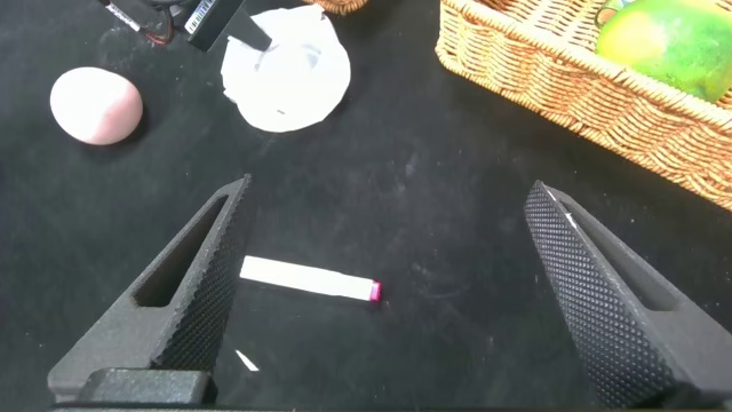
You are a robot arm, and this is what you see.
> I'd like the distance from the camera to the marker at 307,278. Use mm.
259
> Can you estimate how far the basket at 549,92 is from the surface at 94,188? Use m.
0.381
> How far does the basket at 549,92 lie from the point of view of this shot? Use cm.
24.7
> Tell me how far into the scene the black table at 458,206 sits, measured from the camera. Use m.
0.263
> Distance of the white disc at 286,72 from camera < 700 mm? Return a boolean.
true
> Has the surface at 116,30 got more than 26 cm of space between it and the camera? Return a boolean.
true
